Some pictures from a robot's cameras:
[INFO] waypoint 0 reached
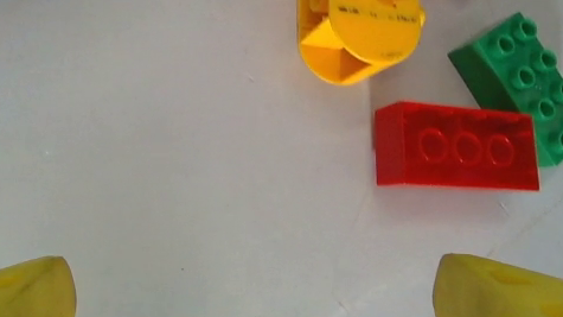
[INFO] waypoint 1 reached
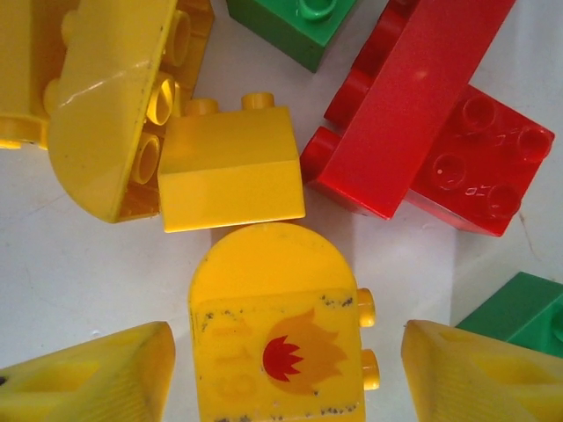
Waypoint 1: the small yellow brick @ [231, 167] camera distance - 3 in.
